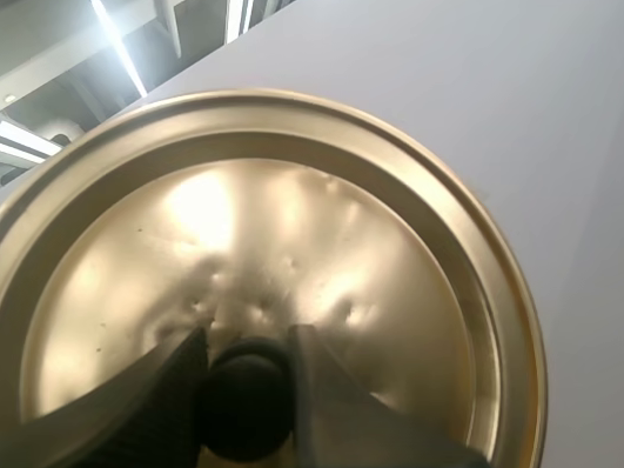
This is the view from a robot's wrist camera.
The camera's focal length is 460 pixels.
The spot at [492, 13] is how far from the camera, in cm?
51.4 cm.
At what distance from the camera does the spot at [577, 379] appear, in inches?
21.6 in.
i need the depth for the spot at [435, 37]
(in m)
0.502 m.
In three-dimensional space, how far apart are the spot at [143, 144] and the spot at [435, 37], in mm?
441 mm.
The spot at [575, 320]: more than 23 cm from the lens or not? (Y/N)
Y.
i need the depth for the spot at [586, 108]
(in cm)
53.8 cm.
